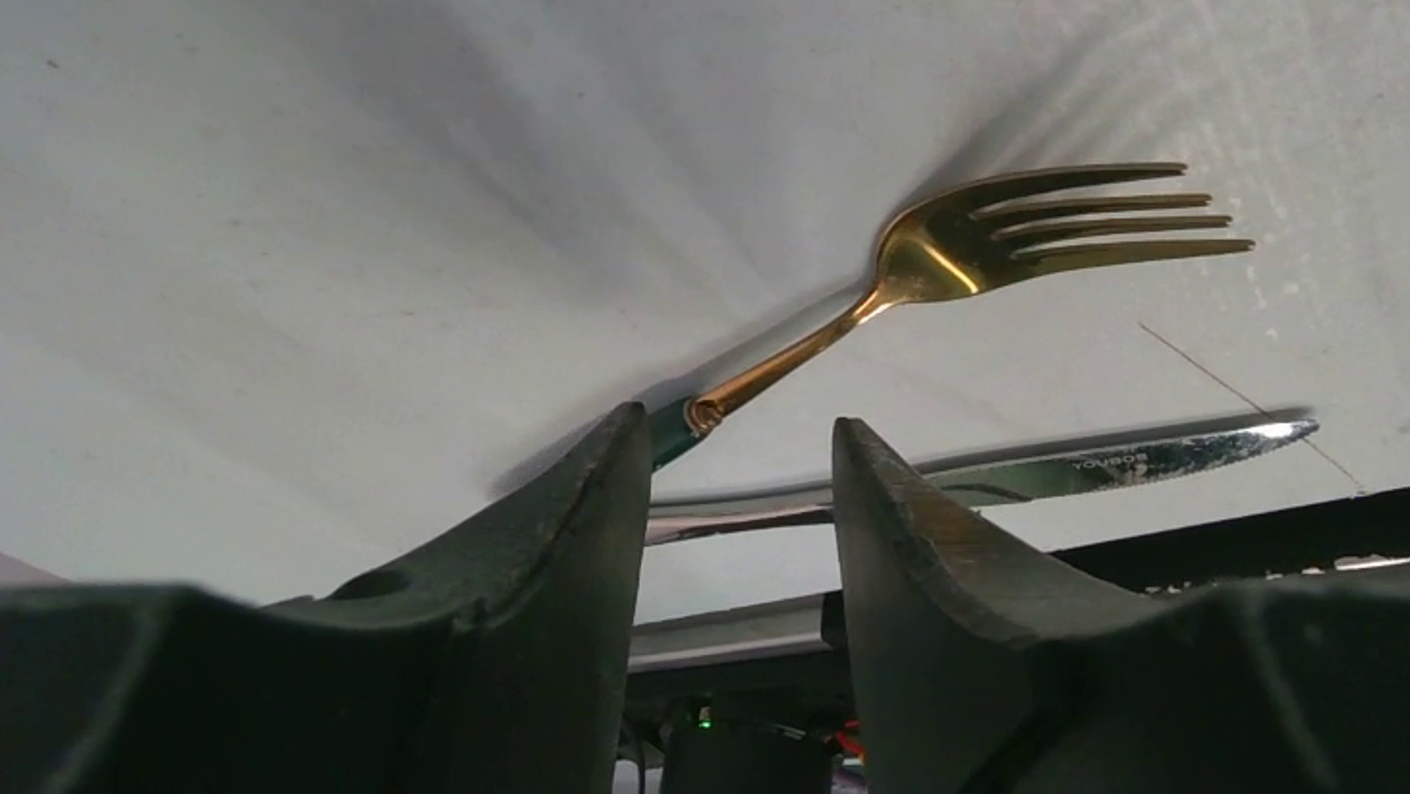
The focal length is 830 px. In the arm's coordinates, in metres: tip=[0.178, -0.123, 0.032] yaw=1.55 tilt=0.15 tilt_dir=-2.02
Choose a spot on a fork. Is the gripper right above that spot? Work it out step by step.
Fork: at (968, 242)
Where the gripper would land: (752, 329)
Gap right in the image ≈ 0.037 m
Gap up in the image ≈ 0.029 m
Image right, in the arm's axes = (cos(yaw), sin(yaw)) = (cos(1.55), sin(1.55)) = (0.021, 1.000)
Image up, in the arm's axes = (-sin(yaw), cos(yaw)) = (-1.000, 0.021)
Move = gap right * image right + gap up * image up = 0.037 * (0.021, 1.000) + 0.029 * (-1.000, 0.021) = (-0.028, 0.038) m
Goal = tip + move = (0.178, -0.123) + (-0.028, 0.038) = (0.150, -0.085) m
Distance to move = sqrt((-0.028)^2 + 0.038^2) = 0.047 m
Lined up (within 0.02 m)? 0.047 >= 0.02, so no
